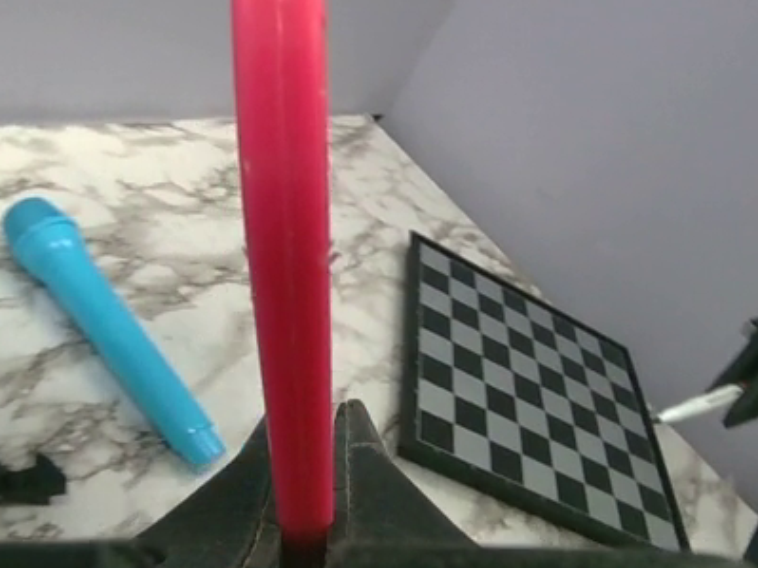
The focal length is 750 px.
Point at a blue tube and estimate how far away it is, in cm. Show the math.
Pixel: (46, 240)
Edges: (16, 205), (220, 455)
Apparent size = sqrt((220 - 16)^2 + (455 - 205)^2) = 323 px
Real size: about 23.0 cm
Depth = focal length * real size / apparent size = 750 * 23.0 / 323 = 53.4 cm
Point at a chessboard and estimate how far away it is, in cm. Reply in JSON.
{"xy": [523, 401], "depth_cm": 71.6}
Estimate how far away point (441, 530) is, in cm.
8.4
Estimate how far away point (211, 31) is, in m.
0.728
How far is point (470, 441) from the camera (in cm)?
63.5
